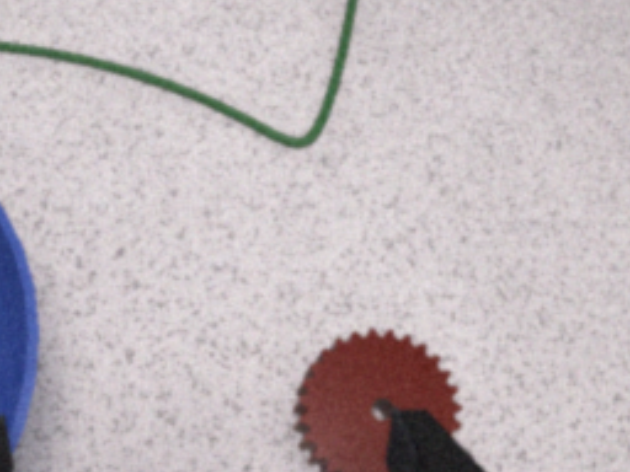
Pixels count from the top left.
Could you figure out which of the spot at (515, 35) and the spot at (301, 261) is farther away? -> Looks like the spot at (515, 35).
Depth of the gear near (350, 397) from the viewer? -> Estimated at 22.7 centimeters.
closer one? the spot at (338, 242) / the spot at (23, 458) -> I'd say the spot at (23, 458).
